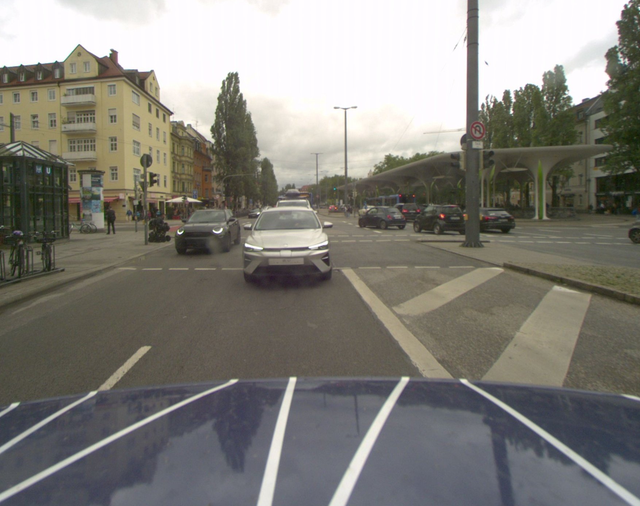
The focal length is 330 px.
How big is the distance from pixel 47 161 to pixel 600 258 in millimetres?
19327

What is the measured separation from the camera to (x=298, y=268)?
597cm

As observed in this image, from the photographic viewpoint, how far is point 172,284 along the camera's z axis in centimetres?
724

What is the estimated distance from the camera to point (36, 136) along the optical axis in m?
38.4

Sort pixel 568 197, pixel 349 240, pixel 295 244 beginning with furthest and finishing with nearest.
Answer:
pixel 568 197, pixel 349 240, pixel 295 244

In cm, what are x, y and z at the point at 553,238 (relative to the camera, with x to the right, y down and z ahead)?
(1100, -79, 1686)

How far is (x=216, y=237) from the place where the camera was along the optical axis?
10655 millimetres

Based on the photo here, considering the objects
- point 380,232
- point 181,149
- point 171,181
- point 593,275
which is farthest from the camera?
point 181,149

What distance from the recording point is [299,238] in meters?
6.61

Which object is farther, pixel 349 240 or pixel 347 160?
pixel 347 160

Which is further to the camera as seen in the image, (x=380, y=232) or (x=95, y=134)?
(x=95, y=134)

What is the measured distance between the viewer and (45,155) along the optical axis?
12779 millimetres

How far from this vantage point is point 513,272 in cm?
752

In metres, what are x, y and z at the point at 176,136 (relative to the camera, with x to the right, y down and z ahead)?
(-25.62, -20.44, 54.70)

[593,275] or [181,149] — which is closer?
[593,275]

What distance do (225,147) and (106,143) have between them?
28745mm

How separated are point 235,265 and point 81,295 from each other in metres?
3.84

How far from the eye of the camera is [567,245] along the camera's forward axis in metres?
13.8

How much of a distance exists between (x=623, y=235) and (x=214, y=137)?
6408 centimetres

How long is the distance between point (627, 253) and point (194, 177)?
62.7m

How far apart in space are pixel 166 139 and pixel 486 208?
48.1 meters

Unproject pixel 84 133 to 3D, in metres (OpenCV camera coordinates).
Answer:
(-29.74, -14.80, 37.94)

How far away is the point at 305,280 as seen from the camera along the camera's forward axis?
20.3 feet
